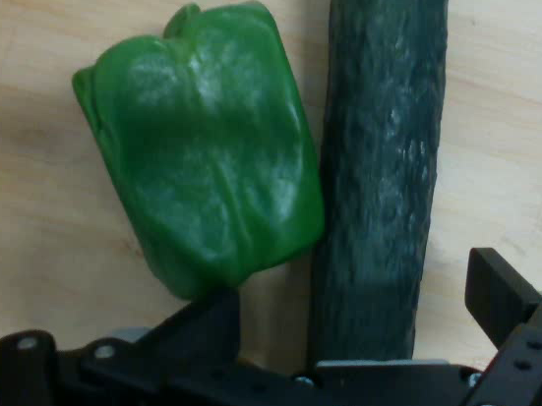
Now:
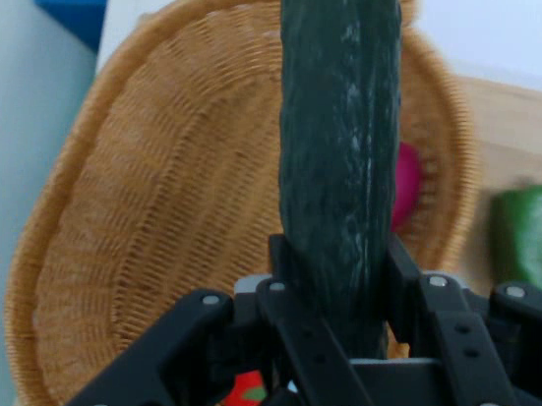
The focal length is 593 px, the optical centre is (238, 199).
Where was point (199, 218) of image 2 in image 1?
out of view
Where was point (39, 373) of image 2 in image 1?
out of view
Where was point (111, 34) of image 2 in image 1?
out of view
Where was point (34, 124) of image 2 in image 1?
out of view
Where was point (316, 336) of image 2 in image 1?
on the gripper
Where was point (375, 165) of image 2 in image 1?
moved
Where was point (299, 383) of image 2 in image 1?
on the gripper
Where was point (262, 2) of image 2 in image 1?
out of view
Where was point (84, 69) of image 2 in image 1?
out of view
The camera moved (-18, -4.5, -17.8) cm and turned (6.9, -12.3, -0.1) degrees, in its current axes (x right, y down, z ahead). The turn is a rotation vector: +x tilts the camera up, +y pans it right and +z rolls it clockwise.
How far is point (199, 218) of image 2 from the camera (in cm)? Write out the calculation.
Match in image 1: out of view, so can't triangulate
Depth ≈ 45.6 cm
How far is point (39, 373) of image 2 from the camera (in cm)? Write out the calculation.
Match in image 1: out of view, so can't triangulate
Depth ≈ 40.8 cm
